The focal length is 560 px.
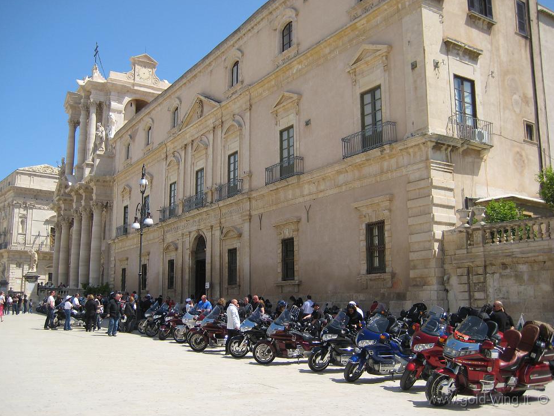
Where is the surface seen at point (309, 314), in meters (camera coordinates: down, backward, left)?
(2.86, -15.01, -0.87)

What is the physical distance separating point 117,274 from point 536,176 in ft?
95.4

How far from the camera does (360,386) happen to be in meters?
9.55

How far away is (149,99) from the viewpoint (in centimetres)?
4998

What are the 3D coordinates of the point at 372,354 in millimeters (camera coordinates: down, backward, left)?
(2566, -9804, -1670)

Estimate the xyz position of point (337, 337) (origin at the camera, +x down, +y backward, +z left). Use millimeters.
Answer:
(2607, -11305, -1221)

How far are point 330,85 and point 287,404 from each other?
47.6 feet

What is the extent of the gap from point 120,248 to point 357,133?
25436 mm

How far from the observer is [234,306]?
1490 centimetres

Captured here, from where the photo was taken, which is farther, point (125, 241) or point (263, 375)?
point (125, 241)

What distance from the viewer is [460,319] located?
1220cm

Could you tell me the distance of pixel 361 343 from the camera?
9913mm

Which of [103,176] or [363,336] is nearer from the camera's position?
[363,336]

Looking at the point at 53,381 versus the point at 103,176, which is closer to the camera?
the point at 53,381

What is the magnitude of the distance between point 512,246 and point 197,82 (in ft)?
68.8

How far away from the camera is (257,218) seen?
77.8 feet

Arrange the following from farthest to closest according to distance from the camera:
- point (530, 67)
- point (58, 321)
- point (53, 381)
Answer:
point (58, 321)
point (530, 67)
point (53, 381)

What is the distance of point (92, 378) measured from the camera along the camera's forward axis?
9.96 m

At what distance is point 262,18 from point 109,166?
74.3ft

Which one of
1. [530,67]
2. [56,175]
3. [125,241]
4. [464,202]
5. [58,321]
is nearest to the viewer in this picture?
[464,202]

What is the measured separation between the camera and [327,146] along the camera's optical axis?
1999 centimetres

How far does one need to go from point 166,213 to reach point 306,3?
49.3 ft

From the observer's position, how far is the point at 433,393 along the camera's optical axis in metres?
7.67
